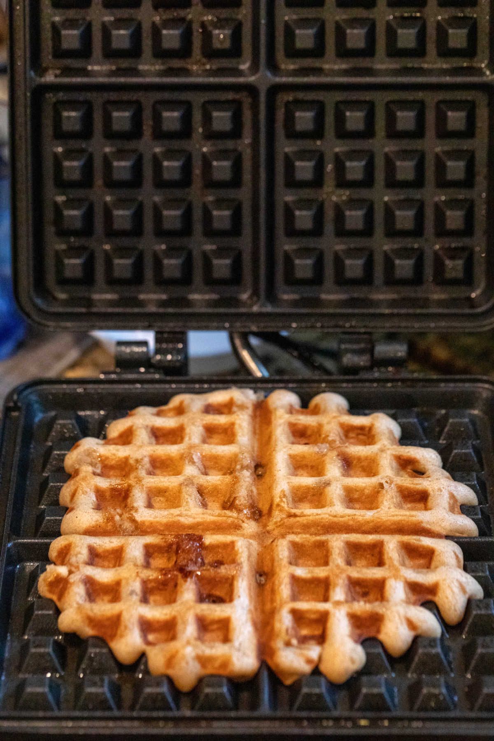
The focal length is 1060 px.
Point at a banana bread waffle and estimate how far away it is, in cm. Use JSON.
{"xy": [255, 537], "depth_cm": 44.7}
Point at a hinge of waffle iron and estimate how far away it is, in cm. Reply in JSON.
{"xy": [149, 362], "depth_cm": 53.8}
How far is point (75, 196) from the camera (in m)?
0.525
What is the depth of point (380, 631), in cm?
40.8
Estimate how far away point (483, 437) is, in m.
0.501
